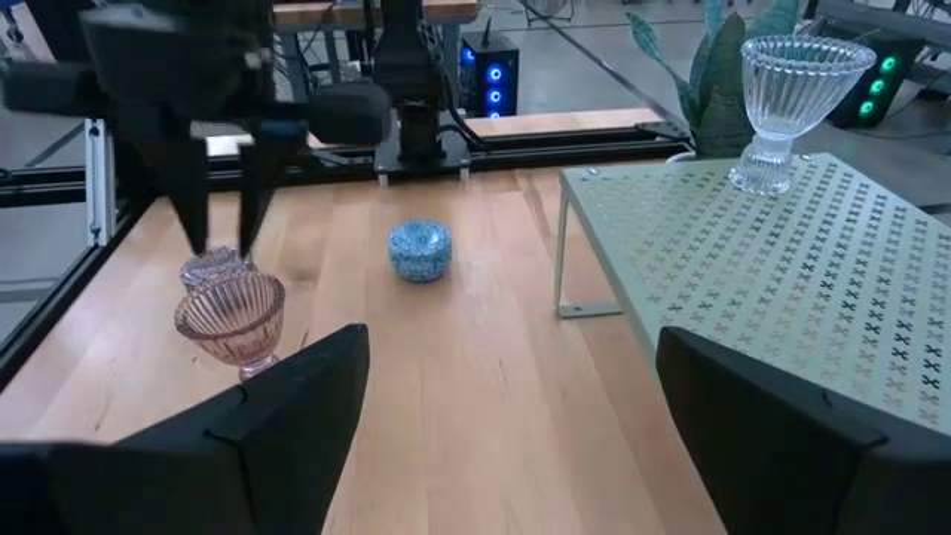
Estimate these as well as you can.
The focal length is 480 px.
1. How much farther forward along the gripper's pointing direction is the blue patterned holder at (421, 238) than the fingertips? Answer in a sentence.
The remaining forward travel before the fingers are even with the blue patterned holder is 34.7 cm.
2. In this wrist-cam shot, is the blue patterned holder on the left or the right side of the fingers? Answer in a sentence.
In the photo, the blue patterned holder is found to the left of the gripper.
